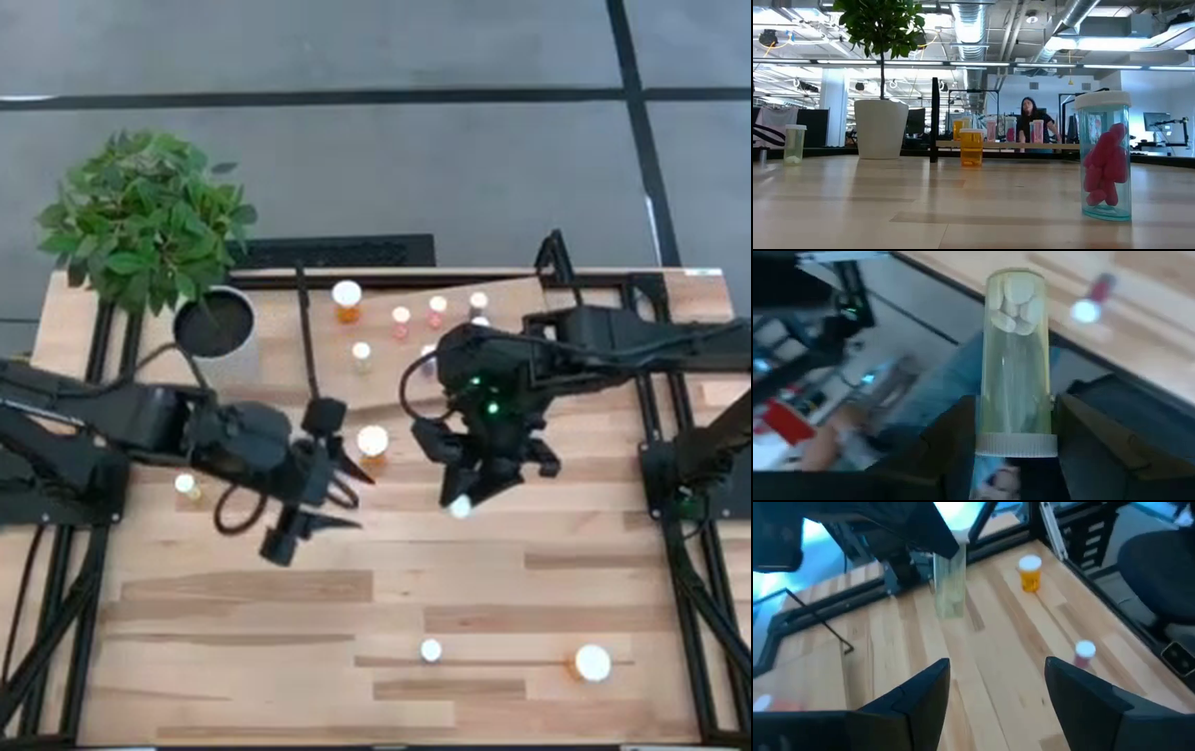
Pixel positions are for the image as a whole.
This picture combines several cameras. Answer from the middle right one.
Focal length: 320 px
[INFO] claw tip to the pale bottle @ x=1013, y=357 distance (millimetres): 18
